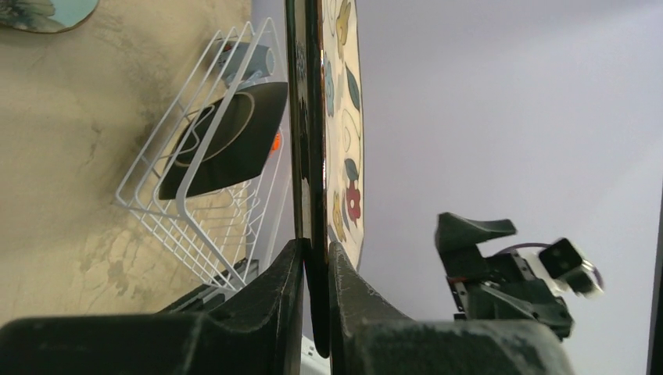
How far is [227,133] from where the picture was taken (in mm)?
408

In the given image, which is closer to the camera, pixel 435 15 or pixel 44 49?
pixel 44 49

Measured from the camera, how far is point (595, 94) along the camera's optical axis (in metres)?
0.743

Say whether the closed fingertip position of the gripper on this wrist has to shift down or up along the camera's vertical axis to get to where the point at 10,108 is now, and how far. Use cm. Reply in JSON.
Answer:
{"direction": "up", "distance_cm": 9.4}

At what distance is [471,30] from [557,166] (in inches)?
14.49

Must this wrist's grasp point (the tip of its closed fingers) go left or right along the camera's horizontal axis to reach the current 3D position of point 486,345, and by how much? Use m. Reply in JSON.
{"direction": "right", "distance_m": 0.022}

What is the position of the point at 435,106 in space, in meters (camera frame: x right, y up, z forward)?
(0.237, 0.195, 0.799)

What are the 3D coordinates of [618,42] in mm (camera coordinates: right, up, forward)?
(620, 322, 734)

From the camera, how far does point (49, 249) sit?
1.071 feet

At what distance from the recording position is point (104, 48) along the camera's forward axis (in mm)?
380

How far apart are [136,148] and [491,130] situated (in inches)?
28.16

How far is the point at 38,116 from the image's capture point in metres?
0.311

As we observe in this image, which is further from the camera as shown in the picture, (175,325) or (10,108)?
(10,108)

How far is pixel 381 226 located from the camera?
0.827 m

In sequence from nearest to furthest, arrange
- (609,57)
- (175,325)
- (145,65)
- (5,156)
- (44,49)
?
1. (175,325)
2. (5,156)
3. (44,49)
4. (145,65)
5. (609,57)

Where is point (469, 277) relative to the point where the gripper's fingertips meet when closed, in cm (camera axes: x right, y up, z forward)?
(16.8, -8.3, 25.7)

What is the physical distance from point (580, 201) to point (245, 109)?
75.5 centimetres

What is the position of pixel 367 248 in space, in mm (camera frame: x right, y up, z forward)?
(79, -148, 833)

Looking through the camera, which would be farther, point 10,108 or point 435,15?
point 435,15

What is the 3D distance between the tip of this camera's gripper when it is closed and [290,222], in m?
0.722

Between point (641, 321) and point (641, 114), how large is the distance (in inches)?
17.97

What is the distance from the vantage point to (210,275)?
646 millimetres

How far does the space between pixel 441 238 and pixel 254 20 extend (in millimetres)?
743

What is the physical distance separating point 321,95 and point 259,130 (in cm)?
30.1

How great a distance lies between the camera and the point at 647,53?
725 millimetres

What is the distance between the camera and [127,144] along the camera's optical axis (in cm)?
42.2

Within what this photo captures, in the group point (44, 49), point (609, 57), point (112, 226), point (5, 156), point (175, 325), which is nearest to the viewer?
point (175, 325)
